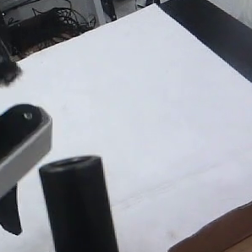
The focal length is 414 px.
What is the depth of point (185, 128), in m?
0.515
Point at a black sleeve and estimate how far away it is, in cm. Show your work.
Position in the image: (79, 220)
Edge pixels: (51, 228), (112, 217)
Size in pixels = √((112 − 51)² + (228 − 217)²) = 62 px
True size ≈ 1.7 cm
Depth = focal length × true size ÷ size in pixels = 414 × 1.7 ÷ 62 = 11.4 cm
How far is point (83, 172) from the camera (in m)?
0.110
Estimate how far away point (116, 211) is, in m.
0.455
